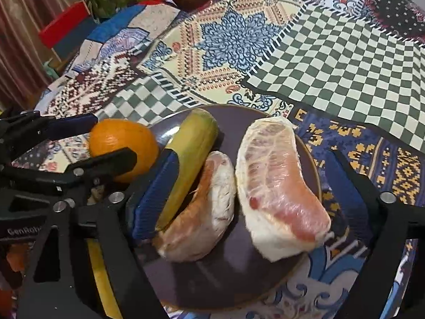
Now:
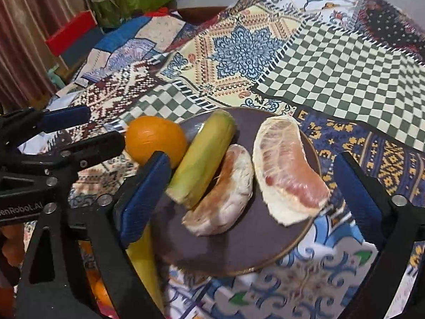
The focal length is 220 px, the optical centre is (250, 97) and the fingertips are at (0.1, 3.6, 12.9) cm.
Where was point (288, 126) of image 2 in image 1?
[281, 131]
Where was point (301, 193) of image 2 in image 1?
[294, 221]
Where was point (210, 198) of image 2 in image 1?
[183, 218]
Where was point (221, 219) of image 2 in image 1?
[195, 245]
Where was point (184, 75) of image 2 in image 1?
[165, 67]
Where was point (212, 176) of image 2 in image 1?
[187, 191]
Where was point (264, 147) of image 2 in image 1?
[250, 158]
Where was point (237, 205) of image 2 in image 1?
[213, 232]
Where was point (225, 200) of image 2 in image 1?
[200, 223]
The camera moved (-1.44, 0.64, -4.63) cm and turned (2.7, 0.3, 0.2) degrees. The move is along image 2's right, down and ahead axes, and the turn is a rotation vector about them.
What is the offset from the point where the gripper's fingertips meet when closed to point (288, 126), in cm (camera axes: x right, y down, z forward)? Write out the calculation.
Match in image 1: (281, 131)
Lens distortion: small
Without the rotation = (281, 131) rotated by (-2.7, -0.3, -0.2) degrees = (280, 142)
Disparity in y = 142 - 126 = 16 px
Pixels from centre = 142 - 97 = 45 px
Depth = (focal length × move down - pixels from centre × move ahead) / disparity = (220 × 0.64 - 45 × (-4.63)) / 16 = (140.8 - (-208.35)) / 16 = 349.15 / 16 = 21.8 cm
Right of the camera = (x - centre x) × depth / focal length = (288 - 250) × 21.8 / 220 = 3.8 cm
Down from the camera = (y - centre y) × depth / focal length = (126 - 97) × 21.8 / 220 = 2.9 cm
From the fingertips = (right, down, depth) - fingertips = (3.8, 2.9, 21.8) - (0.1, 3.6, 12.9) = (3.7, -0.7, 8.9) cm
Between the fingers? no
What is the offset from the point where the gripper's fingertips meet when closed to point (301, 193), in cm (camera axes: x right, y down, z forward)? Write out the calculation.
Match in image 1: (294, 221)
Lens distortion: too large to triangulate
Depth by eye ≈ 16.6 cm
Right of the camera ≈ 4.2 cm
Down from the camera ≈ 7.9 cm
From the fingertips = (right, down, depth) - fingertips = (4.2, 7.9, 16.6) - (0.1, 3.6, 12.9) = (4.1, 4.3, 3.7) cm
Between the fingers? no
